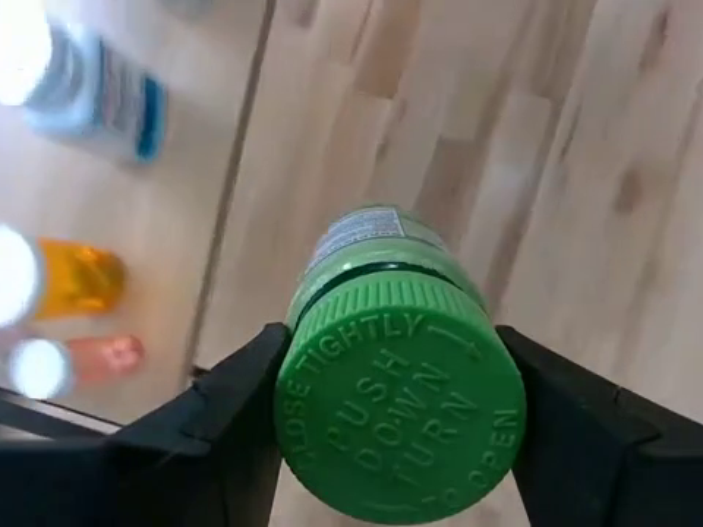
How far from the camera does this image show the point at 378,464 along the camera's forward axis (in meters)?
0.08

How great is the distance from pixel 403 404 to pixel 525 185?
332 millimetres

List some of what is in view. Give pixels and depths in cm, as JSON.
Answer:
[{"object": "green cap", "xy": [399, 403], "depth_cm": 8.0}]

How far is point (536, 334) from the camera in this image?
36.5cm

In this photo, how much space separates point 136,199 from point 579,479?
439 mm

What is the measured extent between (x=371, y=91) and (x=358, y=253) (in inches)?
13.22

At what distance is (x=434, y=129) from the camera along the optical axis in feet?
1.29

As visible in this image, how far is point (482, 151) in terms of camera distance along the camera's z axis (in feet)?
1.26

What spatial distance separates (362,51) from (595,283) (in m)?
0.27

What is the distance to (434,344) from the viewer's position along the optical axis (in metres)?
0.08

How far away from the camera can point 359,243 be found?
0.11m

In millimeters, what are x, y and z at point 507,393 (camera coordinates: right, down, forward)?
(26, 22, 79)

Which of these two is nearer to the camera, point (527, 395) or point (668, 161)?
point (527, 395)

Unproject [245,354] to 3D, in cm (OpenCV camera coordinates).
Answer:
(-1.9, 1.7, 8.6)

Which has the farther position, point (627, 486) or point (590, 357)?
point (590, 357)

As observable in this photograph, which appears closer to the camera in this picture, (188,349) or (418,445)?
(418,445)

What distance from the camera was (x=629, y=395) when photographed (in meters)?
0.07

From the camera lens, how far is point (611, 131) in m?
0.36
